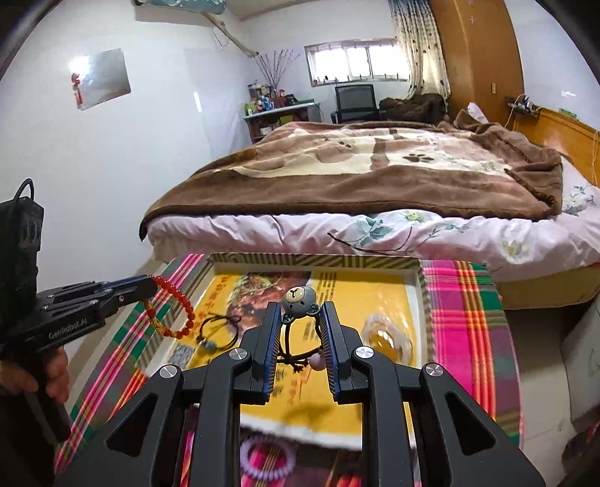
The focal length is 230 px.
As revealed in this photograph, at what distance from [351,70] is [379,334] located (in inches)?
109.97

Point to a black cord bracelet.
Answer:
(219, 331)

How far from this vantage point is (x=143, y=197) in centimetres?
123.1

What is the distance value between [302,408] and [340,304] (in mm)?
138

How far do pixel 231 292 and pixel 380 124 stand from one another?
5.420ft

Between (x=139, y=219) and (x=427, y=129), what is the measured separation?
2099 mm

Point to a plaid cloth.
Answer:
(469, 329)

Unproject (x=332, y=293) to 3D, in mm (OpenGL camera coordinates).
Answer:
(45, -55, -299)

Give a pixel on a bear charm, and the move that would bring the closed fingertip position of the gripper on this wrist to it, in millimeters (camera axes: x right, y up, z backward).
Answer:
[299, 298], offset (-1, 11, 6)

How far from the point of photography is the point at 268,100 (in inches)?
83.63

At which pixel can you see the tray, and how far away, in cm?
[420,284], 25.3 cm

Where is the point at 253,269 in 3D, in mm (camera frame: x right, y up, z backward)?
(-72, -28, -365)

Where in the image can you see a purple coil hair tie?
[266,462]

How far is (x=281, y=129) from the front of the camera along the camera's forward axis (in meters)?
1.530

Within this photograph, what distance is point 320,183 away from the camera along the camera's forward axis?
0.711m

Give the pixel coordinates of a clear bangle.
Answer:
[386,337]

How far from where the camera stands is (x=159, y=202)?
0.719 m

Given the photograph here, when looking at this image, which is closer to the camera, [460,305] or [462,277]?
[460,305]

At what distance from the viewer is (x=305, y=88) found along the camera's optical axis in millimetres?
2146

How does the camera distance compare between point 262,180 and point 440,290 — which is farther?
point 262,180

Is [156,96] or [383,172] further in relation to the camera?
[156,96]

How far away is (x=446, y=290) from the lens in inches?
10.29

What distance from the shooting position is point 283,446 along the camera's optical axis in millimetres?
155
